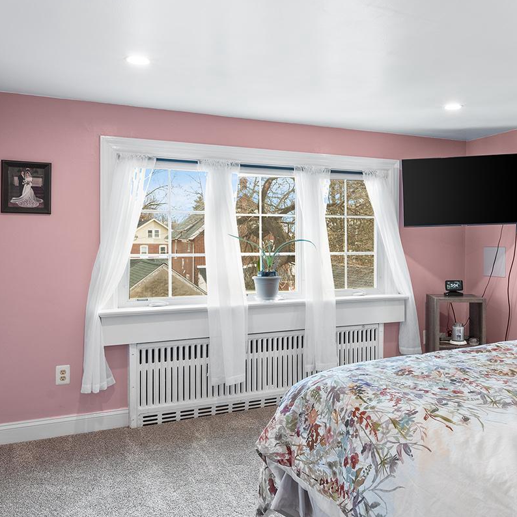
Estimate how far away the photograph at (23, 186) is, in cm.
309.4
